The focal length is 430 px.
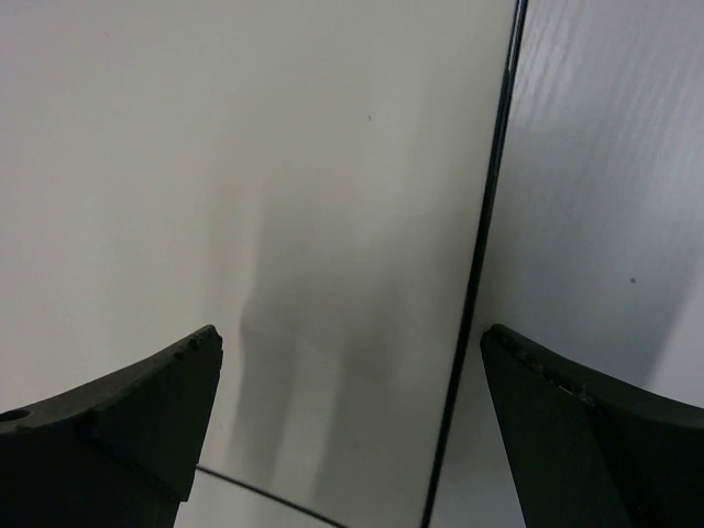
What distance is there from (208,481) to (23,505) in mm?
164

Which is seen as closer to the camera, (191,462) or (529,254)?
(191,462)

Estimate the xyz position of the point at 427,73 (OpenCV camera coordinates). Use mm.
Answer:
(22, -62, 137)

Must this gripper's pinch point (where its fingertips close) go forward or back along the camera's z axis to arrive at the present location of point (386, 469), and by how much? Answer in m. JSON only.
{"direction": "forward", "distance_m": 0.027}

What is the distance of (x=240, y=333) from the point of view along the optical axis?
0.181 meters

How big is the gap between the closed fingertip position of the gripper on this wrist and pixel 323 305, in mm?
22

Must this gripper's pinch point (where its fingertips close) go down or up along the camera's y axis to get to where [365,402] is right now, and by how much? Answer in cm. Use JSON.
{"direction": "down", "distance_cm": 3.0}

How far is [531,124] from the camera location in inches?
5.20

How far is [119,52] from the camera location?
0.167 m

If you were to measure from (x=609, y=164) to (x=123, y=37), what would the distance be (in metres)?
0.179

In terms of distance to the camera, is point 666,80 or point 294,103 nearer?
point 666,80

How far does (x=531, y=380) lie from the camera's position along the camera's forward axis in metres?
0.108

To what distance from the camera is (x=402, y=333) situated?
16.0 cm

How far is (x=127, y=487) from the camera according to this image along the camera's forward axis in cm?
8.7

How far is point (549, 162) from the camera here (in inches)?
5.24

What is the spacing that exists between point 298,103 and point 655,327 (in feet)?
0.454

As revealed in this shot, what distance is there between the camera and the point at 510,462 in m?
0.124

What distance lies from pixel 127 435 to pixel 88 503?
0.014 meters

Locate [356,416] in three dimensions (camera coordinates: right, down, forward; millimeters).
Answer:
(0, 60, 174)

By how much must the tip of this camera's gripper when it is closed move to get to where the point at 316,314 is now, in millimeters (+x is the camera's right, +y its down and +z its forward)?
(-14, -5, 20)

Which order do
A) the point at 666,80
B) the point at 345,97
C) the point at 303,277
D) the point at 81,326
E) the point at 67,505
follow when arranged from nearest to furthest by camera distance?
the point at 67,505, the point at 666,80, the point at 345,97, the point at 303,277, the point at 81,326

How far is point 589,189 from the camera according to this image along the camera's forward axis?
132 mm

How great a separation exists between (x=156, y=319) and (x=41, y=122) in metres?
0.099

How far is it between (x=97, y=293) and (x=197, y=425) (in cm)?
11.0

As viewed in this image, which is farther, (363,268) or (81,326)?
(81,326)

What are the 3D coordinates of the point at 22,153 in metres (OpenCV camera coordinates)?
(-0.151, -0.051, 0.193)

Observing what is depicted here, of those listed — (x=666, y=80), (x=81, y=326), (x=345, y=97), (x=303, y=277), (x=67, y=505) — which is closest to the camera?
(x=67, y=505)
